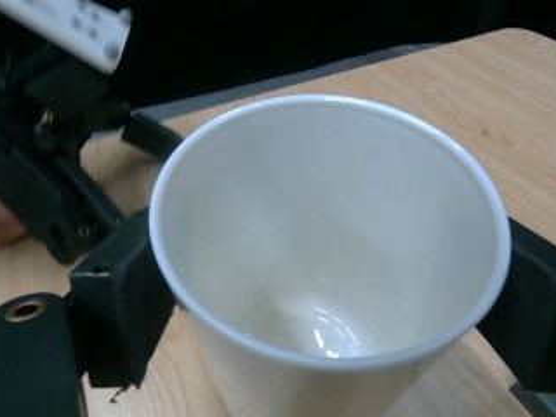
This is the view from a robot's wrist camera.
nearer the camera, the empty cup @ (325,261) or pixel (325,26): The empty cup @ (325,261)
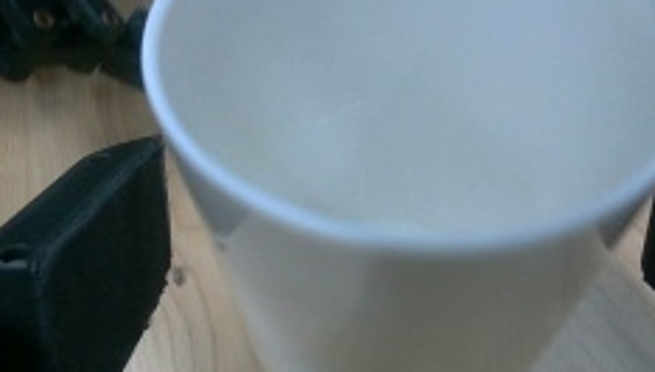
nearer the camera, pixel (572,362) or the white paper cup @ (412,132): The white paper cup @ (412,132)
